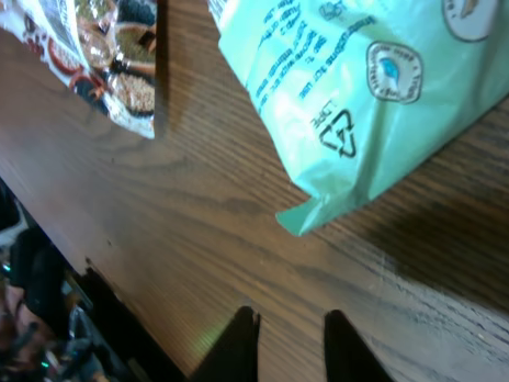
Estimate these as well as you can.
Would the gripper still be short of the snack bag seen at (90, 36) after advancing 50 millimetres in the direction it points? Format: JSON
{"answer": true}
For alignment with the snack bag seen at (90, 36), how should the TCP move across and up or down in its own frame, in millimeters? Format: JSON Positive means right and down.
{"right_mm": -77, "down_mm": -70}
